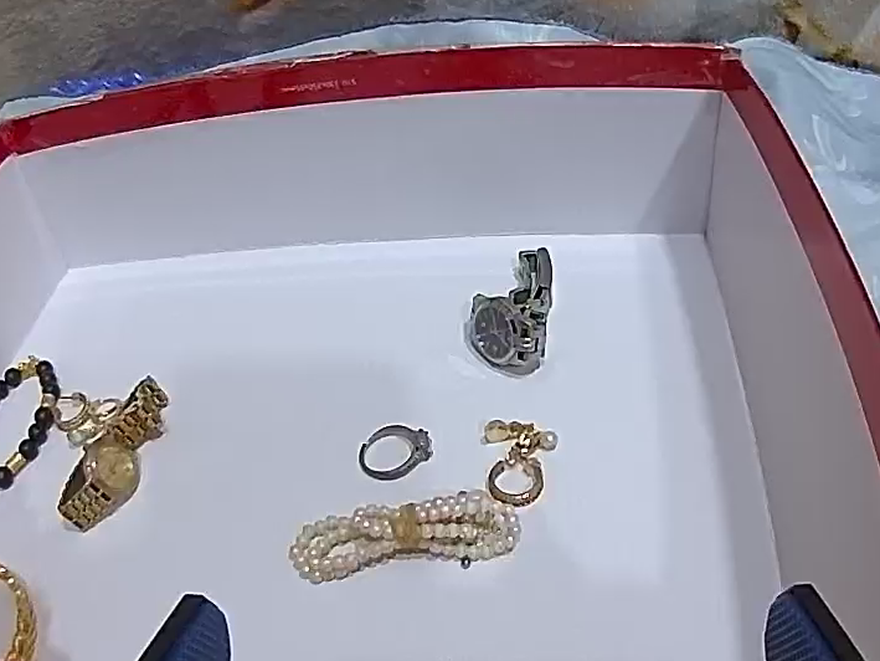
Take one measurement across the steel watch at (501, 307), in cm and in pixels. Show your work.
Real span ~ 2.9 cm
Endpoints: (471, 304), (549, 314)
Span in pixels = sqrt((549 - 471)**2 + (314 - 304)**2) = 79 px
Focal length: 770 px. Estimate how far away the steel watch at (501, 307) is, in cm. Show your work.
Depth = focal length * real span / span in pixels = 770 * 2.9 / 79 = 28.3 cm
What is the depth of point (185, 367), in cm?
28.9
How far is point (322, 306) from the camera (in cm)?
30.6
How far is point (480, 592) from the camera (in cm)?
22.2
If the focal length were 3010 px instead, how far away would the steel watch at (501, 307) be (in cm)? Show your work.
Depth = focal length * real span / span in pixels = 3010 * 2.9 / 79 = 110.5 cm
